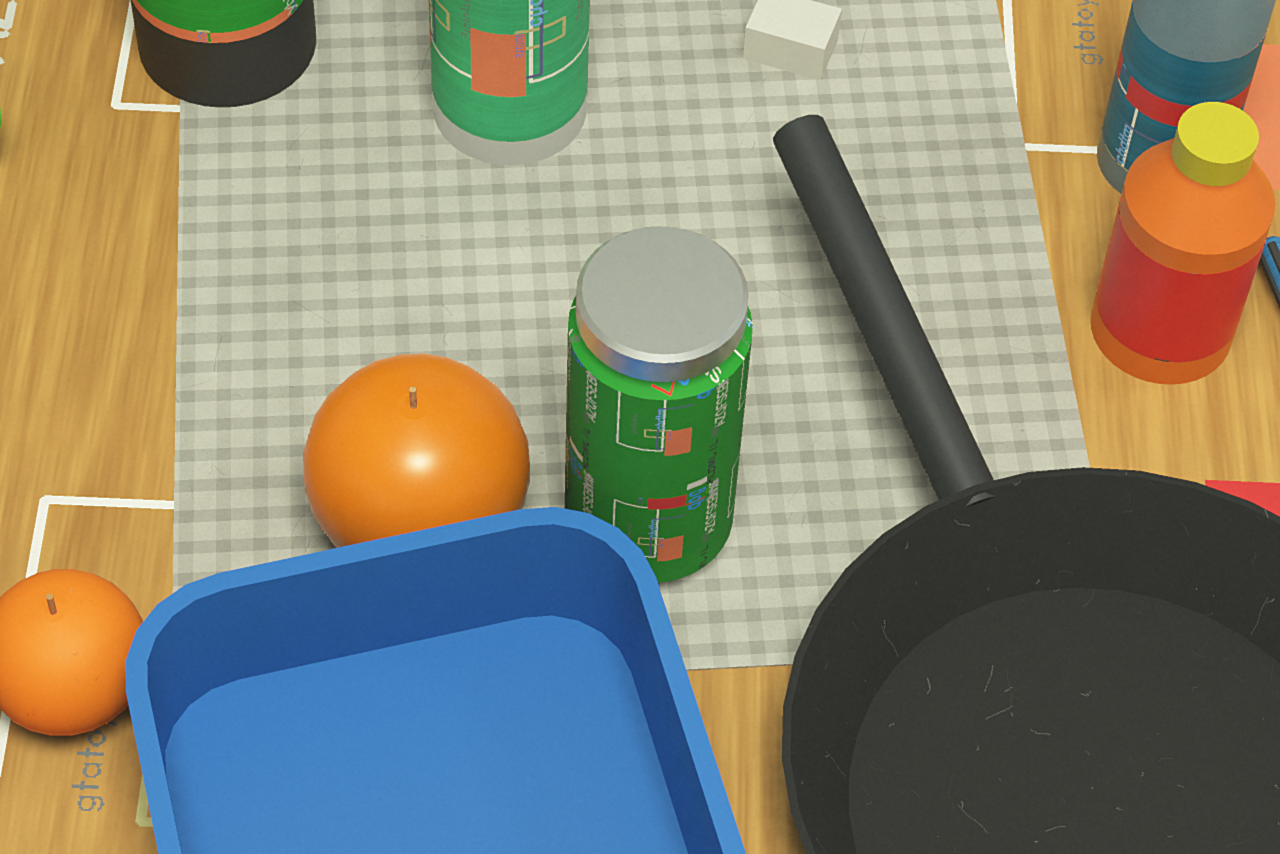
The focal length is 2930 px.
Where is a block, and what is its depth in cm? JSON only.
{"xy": [793, 35], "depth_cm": 124.2}
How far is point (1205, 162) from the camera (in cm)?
108.0
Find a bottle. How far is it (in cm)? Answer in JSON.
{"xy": [1184, 249], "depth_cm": 110.0}
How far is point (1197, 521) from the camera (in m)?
1.088
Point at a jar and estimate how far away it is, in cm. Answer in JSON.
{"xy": [658, 393], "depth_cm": 100.2}
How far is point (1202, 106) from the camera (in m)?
1.094
